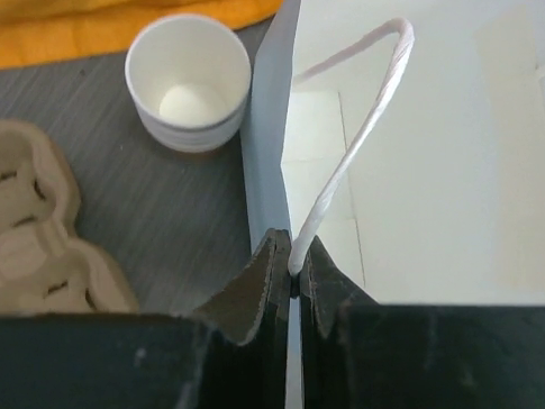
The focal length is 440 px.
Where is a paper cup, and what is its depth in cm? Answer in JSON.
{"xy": [187, 81], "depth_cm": 36.9}
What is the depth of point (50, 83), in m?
0.435
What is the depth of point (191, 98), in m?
0.375
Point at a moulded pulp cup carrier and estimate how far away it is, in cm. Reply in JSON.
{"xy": [9, 238], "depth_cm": 33.1}
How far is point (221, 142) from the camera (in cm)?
38.1
